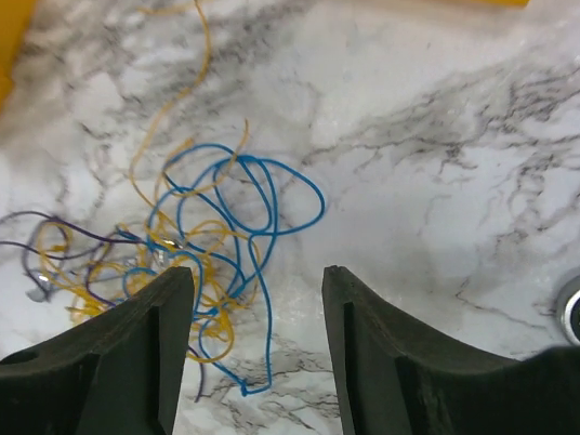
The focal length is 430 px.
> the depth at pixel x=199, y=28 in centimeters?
23.5 cm
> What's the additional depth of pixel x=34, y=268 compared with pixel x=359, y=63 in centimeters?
10.4 cm
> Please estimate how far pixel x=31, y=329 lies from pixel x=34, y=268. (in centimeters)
5.0 cm
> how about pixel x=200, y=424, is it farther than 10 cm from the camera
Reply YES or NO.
YES
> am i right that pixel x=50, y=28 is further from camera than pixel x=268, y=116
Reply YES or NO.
YES
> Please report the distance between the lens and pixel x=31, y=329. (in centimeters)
31.9 cm
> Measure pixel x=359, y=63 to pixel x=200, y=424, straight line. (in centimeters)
23.3 cm
